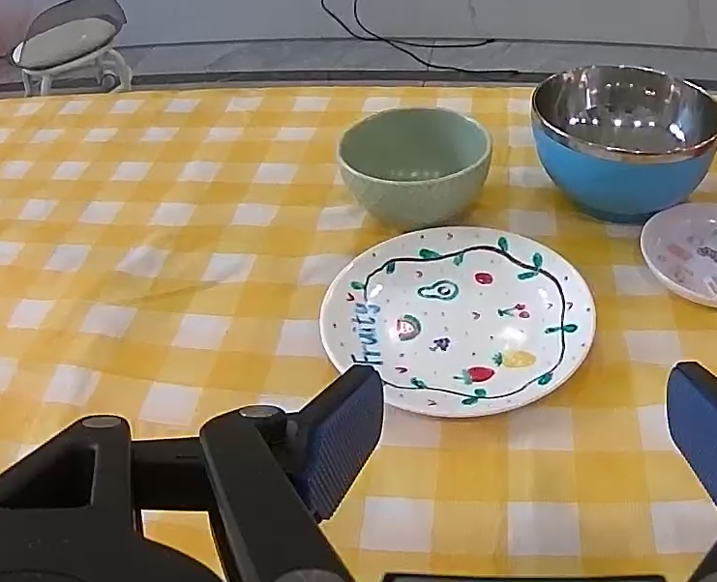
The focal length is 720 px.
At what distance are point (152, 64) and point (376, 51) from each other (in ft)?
1.86

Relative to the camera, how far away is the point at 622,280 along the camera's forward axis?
387 millimetres

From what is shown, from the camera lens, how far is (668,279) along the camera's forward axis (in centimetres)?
37.1

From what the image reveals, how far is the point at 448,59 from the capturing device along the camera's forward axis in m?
1.55

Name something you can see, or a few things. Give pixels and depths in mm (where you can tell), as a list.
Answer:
- small white dish (716,255): 388 mm
- white fruit-painted plate (458,321): 370 mm
- yellow checked tablecloth (66,239): 469 mm
- green bowl (414,166)
- blue steel-lined bowl (624,157): 367 mm

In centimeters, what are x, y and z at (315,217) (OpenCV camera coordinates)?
(-2.7, -4.6, 45.9)

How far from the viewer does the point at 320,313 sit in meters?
0.38

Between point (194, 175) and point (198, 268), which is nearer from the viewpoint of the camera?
point (198, 268)

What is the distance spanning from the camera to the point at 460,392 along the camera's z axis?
0.33 m

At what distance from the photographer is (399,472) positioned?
1.014 feet

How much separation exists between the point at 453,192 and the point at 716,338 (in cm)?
16.6

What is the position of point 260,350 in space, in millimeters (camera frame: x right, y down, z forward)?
(-51, 31, 374)

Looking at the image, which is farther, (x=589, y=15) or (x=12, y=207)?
(x=589, y=15)

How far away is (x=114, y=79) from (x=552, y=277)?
1.29 metres

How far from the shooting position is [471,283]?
1.283 feet

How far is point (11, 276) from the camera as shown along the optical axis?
0.44 metres

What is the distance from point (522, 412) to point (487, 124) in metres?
0.28

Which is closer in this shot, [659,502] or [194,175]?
[659,502]
